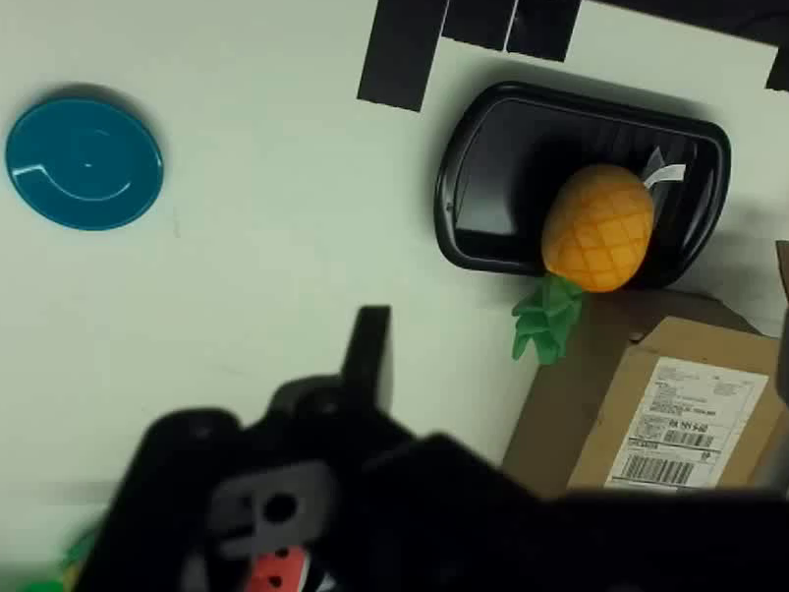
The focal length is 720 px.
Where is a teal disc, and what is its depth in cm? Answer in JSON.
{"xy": [84, 164], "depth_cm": 50.4}
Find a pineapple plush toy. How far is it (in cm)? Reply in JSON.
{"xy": [599, 229], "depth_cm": 53.9}
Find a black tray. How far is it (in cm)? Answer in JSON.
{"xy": [489, 251], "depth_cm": 59.6}
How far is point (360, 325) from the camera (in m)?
0.146
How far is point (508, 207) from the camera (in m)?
0.599
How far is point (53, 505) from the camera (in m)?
0.613
